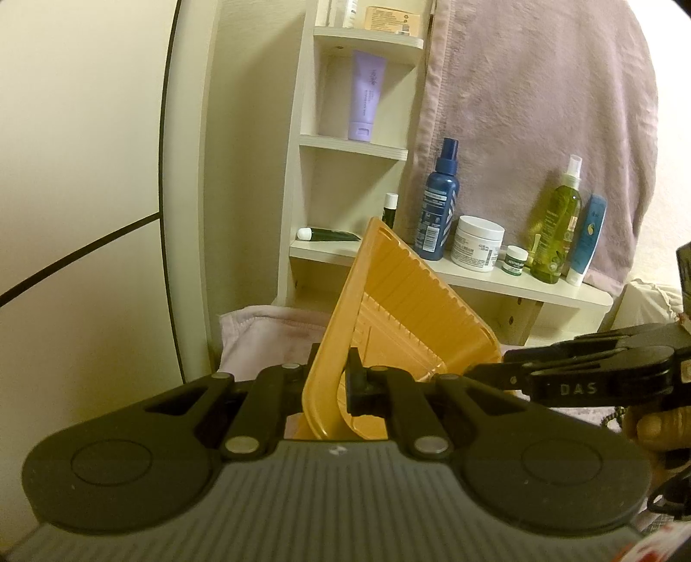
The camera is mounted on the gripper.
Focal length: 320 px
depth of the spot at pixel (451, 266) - 0.394 m
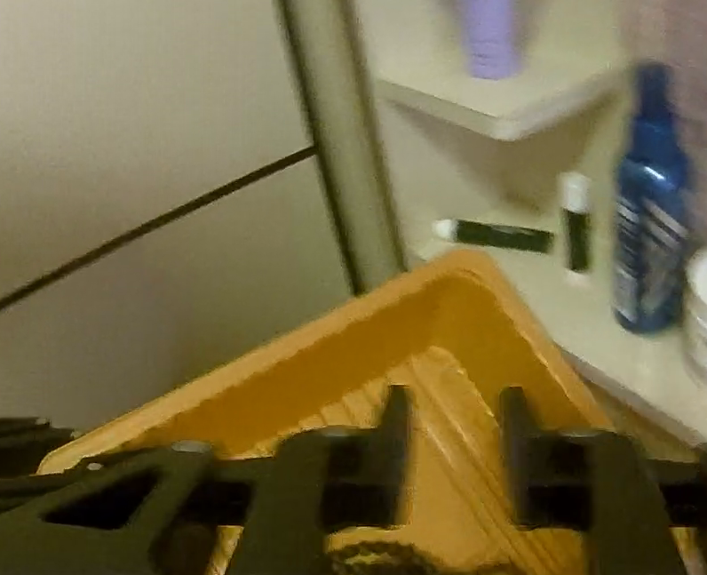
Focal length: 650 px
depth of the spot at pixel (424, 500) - 0.356 m
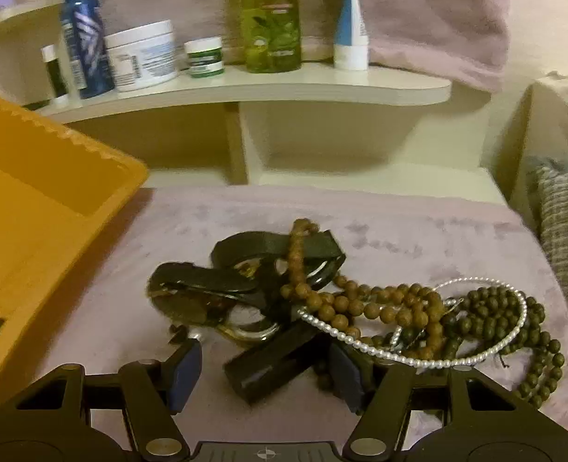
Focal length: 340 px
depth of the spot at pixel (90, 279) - 0.221 m
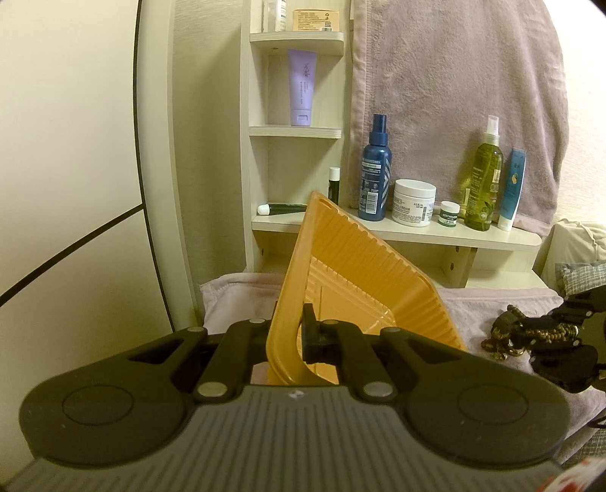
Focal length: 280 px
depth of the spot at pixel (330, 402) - 0.055 m
